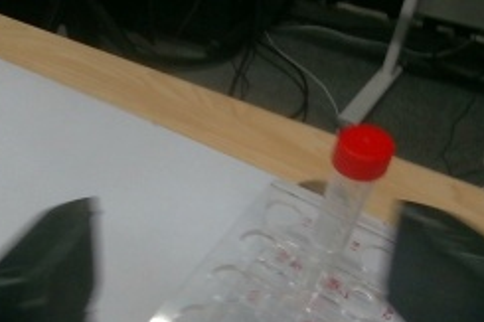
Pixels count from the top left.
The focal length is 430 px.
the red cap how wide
0.8 inches
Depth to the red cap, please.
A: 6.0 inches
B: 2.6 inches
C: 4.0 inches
A: 6.0 inches
